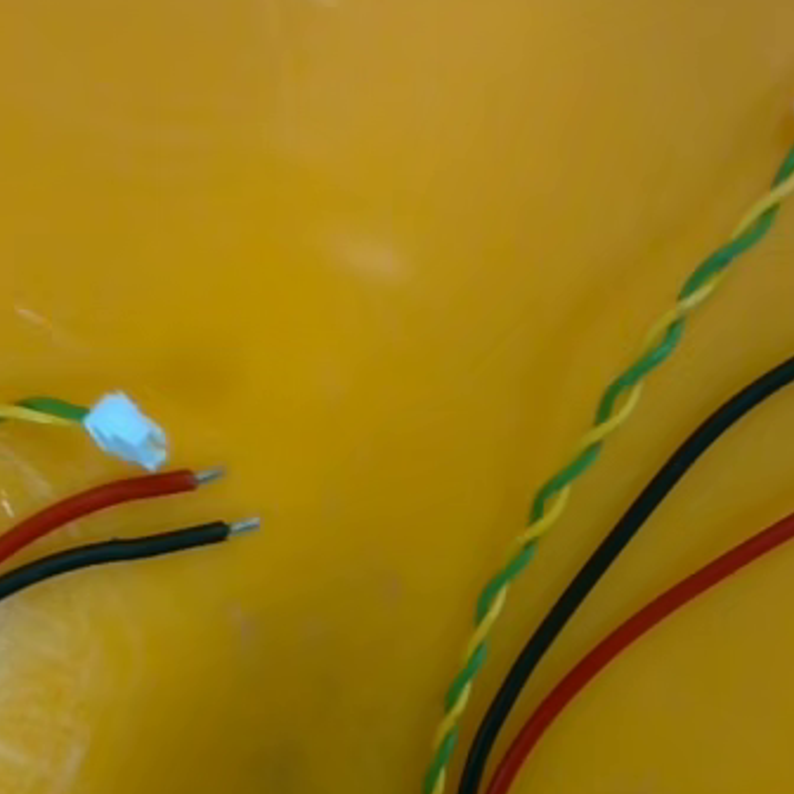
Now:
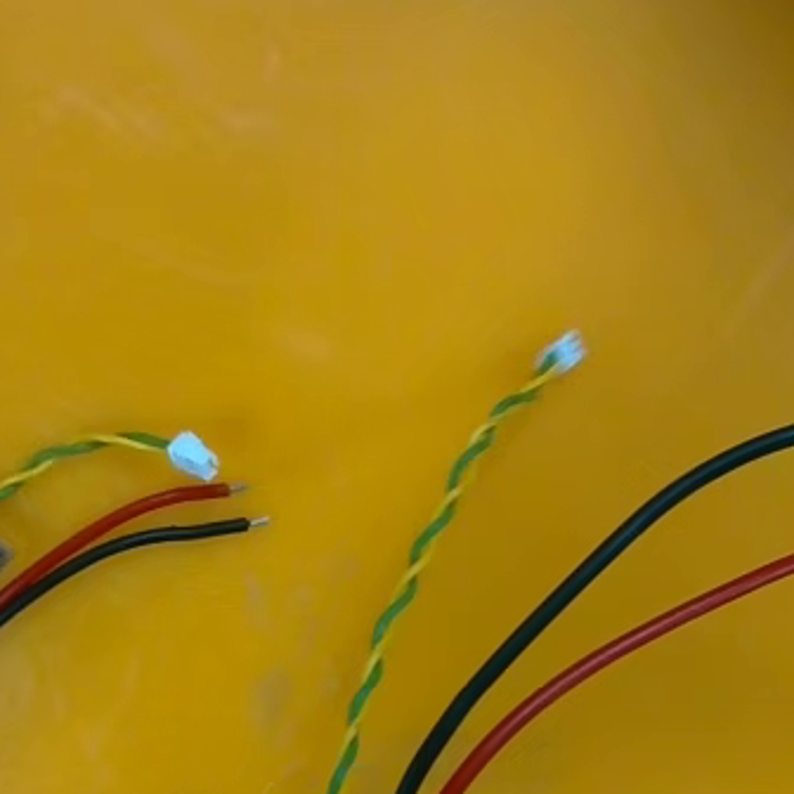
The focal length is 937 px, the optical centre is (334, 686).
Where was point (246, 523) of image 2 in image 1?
[225, 529]
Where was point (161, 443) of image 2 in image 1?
[77, 412]
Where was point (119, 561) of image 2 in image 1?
[39, 594]
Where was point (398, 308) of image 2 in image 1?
[448, 168]
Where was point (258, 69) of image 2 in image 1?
out of view
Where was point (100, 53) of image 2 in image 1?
out of view
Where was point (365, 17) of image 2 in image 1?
out of view
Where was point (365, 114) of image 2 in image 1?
out of view
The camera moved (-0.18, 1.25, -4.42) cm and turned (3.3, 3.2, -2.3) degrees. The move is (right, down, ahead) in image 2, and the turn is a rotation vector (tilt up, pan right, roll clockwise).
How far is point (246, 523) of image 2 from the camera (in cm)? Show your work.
In image 1: (225, 529)
Lens distortion: small
Without the rotation = (225, 529) rotated by (-3.3, -3.2, 2.3) degrees = (178, 578)
Disparity in x = 178 − 246 = -68 px
Pixels from centre = 178 − 334 = -156 px
Depth = (focal length × move right − pixels from centre × move ahead) ÷ disparity = (937 × (-0.18) − (-156) × (-4.42)) ÷ (-68) = (-168.66 − 689.52) ÷ (-68) = -858.18 ÷ (-68) = 12.6 cm
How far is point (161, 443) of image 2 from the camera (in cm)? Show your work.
In image 1: (77, 412)
Lens distortion: small
Without the rotation = (77, 412) rotated by (-3.3, -3.2, 2.3) degrees = (34, 455)
Disparity in x = 34 − 161 = -127 px
Pixels from centre = 34 − 334 = -300 px
Depth = (focal length × move right − pixels from centre × move ahead) ÷ disparity = (937 × (-0.18) − (-300) × (-4.42)) ÷ (-127) = (-168.66 − 1326) ÷ (-127) = -1494.66 ÷ (-127) = 11.8 cm
